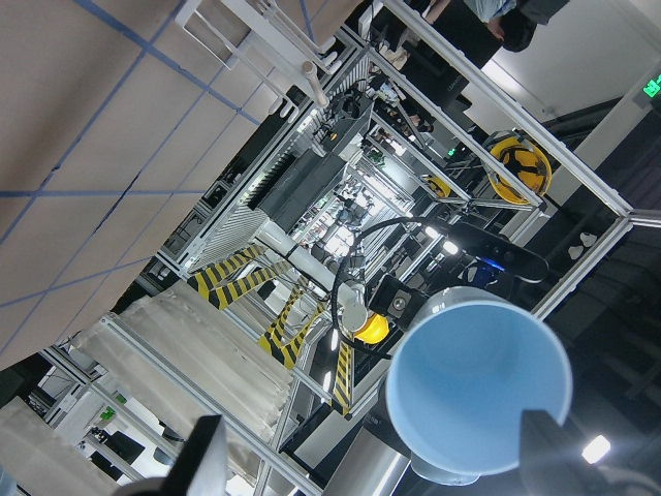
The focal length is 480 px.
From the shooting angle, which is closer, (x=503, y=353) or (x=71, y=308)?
(x=503, y=353)

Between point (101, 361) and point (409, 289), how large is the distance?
217.3cm

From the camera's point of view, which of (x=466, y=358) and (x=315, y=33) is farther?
(x=315, y=33)

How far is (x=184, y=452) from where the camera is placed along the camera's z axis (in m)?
0.122

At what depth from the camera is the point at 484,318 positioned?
0.335 m

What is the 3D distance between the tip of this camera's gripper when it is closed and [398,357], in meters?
0.174

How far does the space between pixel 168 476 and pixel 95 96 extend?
0.582 metres

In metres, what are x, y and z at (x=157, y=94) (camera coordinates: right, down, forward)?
(-0.258, -0.228, 0.703)

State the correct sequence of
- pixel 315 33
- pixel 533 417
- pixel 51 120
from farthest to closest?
pixel 315 33, pixel 51 120, pixel 533 417

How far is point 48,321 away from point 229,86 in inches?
24.98

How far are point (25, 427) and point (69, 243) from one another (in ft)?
5.392

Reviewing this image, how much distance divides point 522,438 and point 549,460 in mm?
21

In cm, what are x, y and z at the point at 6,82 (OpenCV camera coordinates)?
(-30.5, -15.7, 44.5)

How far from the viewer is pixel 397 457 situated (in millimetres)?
630

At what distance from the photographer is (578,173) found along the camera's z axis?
1223 millimetres

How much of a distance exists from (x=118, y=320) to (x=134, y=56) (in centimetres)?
99.5

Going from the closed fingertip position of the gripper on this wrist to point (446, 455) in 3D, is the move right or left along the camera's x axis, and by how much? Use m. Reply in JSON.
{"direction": "right", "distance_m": 0.058}

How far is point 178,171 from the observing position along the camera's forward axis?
101.6cm

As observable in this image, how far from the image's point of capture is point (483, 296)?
0.328m

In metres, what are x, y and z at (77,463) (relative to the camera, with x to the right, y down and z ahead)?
(-1.098, 0.919, 2.054)

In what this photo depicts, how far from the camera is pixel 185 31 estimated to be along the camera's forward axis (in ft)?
2.098

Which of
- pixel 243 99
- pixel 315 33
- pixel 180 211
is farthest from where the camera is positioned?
pixel 180 211

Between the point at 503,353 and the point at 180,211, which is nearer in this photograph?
the point at 503,353

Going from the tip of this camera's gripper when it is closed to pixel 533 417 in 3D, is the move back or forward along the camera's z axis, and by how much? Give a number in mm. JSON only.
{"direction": "back", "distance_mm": 23}

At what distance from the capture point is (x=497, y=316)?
327mm

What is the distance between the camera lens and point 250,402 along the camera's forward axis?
2795mm

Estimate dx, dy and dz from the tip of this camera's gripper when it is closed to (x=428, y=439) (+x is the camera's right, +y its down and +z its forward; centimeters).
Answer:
(4.9, 6.5, 14.8)
